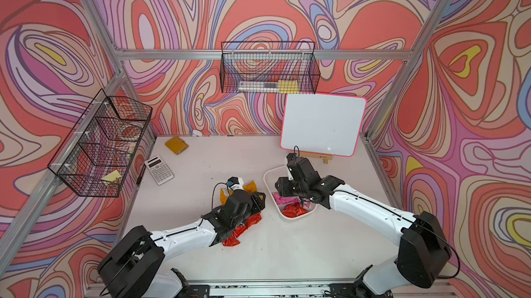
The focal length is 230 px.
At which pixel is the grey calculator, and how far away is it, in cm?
(158, 169), 106.9 cm
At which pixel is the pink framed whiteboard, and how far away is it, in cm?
(322, 124), 102.7 cm
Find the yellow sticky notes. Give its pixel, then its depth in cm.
(286, 86), 83.6 cm
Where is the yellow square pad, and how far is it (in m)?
(177, 145), 1.180 m
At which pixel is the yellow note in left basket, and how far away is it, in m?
(114, 176), 0.725 m
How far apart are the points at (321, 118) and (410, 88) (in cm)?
38.3
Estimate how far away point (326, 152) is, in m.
1.069
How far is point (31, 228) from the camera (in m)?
0.539
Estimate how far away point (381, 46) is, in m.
0.915
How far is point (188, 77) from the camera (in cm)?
101.0
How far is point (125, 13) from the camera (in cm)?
81.1
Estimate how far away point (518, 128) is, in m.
0.560
